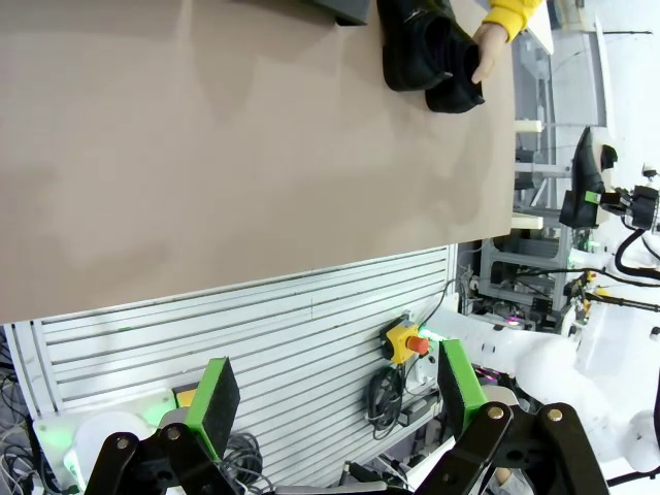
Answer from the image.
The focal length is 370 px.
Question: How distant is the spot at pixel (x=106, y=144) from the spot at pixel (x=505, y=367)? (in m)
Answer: 0.870m

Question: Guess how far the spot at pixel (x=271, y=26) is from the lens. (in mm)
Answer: 410mm

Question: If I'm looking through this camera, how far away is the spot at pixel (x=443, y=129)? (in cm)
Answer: 68.6cm

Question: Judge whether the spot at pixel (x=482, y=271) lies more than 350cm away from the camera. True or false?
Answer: false

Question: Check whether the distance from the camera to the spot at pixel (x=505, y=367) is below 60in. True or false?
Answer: true

